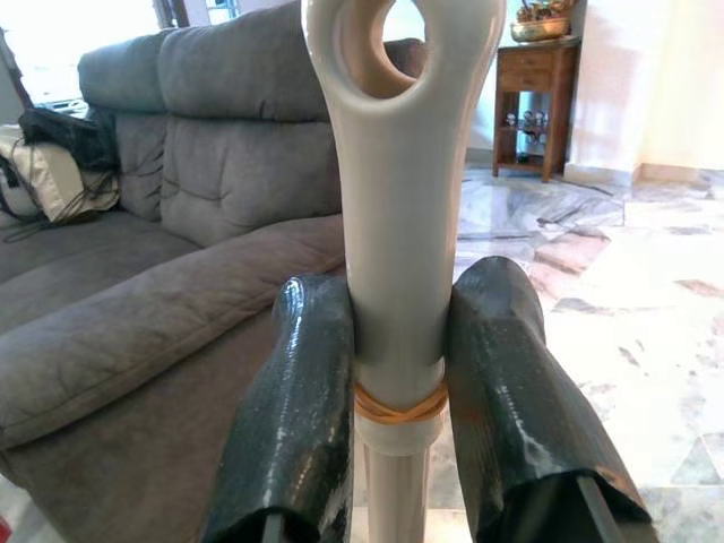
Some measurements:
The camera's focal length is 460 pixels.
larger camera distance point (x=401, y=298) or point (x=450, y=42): Point (x=401, y=298).
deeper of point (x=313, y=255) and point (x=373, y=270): Point (x=313, y=255).
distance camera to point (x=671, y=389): 110.2 centimetres.
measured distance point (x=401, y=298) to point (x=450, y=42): 4.2 centimetres.
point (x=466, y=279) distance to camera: 9.6 centimetres.
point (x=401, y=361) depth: 9.2 centimetres.
